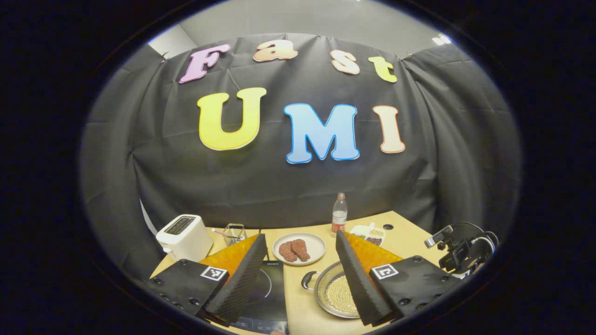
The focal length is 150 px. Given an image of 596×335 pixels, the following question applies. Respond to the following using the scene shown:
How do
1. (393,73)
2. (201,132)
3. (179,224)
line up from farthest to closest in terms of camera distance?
(393,73), (201,132), (179,224)

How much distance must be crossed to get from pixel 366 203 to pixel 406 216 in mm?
429

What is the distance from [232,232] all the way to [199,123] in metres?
0.576

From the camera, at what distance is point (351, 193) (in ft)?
2.278

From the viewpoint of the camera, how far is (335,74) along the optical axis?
0.626m

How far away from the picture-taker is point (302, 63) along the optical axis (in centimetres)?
59.6

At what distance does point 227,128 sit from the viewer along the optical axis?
592 mm

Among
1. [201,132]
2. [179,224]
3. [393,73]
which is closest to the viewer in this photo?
[179,224]

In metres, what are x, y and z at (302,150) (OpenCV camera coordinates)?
(0.019, -0.086, 0.631)

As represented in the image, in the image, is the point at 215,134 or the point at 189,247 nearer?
the point at 189,247

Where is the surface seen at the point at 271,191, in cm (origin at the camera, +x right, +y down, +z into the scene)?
(-11.8, 11.9, 65.5)

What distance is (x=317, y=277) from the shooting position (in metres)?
0.354

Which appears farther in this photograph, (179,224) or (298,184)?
(298,184)

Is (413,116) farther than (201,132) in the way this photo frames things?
Yes

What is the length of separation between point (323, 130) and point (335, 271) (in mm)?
610

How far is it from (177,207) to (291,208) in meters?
0.657

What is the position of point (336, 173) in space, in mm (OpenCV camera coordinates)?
(176, 26, 661)

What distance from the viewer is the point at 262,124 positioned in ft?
1.963

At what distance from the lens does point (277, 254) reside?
477 millimetres

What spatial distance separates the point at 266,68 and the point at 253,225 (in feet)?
3.025

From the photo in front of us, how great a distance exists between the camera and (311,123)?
0.619 m

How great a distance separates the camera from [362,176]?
67.7 centimetres

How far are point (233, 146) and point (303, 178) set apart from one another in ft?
1.141
